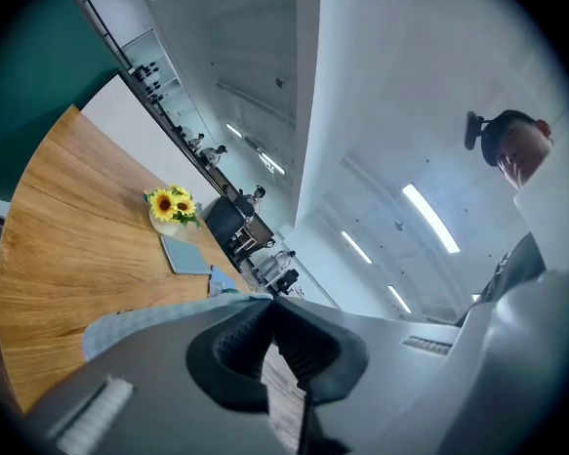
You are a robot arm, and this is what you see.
which one is more distant point (x=275, y=266) or point (x=170, y=217)
point (x=275, y=266)

Point (x=385, y=310) is how far from the camera?
about 4.09 m

Of point (x=381, y=113) and point (x=369, y=282), which is a longer way from the camera?
point (x=369, y=282)

